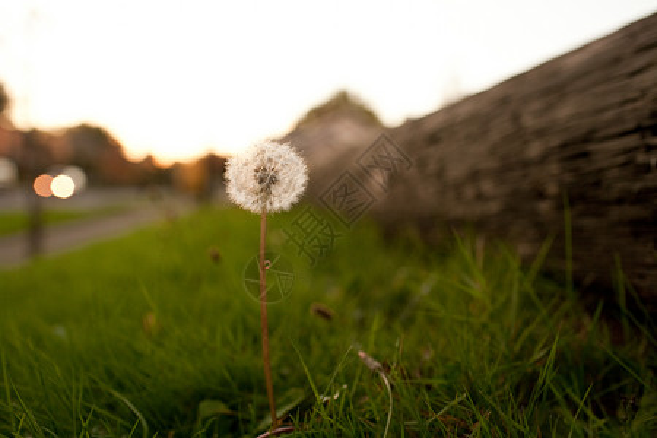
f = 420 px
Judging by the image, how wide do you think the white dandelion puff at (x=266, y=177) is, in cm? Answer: Around 4.2 cm, I'd say.
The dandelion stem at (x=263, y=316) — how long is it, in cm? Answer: 10.3 cm or so.
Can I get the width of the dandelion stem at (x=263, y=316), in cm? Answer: Approximately 0.3 cm.
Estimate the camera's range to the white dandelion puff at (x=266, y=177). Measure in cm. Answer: The depth is 21.6 cm.
